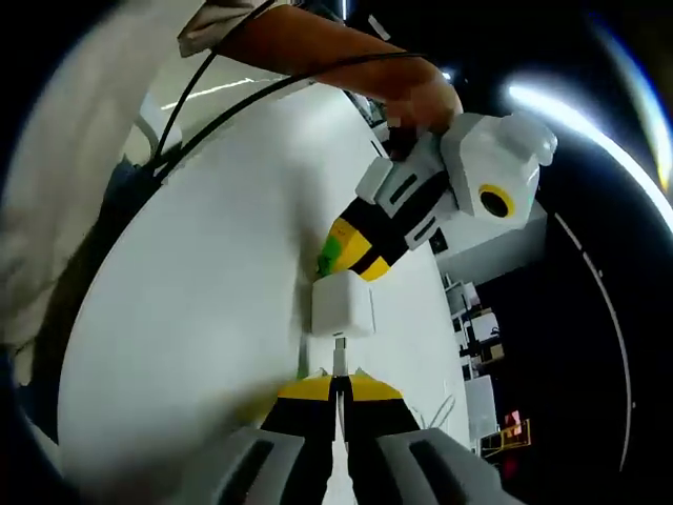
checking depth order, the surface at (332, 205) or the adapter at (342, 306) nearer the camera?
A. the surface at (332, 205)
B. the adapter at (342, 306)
B.
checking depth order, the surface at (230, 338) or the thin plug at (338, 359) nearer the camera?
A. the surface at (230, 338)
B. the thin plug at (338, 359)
A.
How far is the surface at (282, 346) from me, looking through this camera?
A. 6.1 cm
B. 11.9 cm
B.
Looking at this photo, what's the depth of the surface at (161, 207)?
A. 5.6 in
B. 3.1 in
B.
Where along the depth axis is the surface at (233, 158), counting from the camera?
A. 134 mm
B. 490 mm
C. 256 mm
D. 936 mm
A.
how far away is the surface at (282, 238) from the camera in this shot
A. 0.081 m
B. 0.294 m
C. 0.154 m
C.
